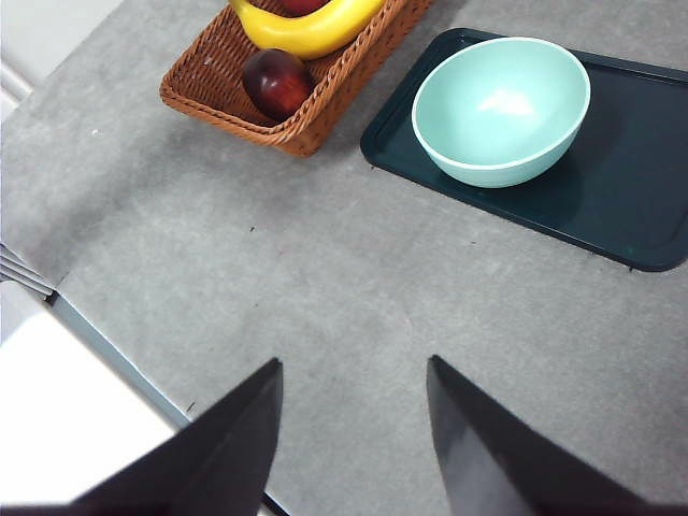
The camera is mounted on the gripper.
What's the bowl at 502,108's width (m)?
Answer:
Roughly 0.121 meters.
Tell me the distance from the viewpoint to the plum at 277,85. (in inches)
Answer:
About 17.2 inches from the camera.
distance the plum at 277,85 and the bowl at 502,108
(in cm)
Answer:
It comes to 19.6 centimeters.
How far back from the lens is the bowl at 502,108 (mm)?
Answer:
395 millimeters.
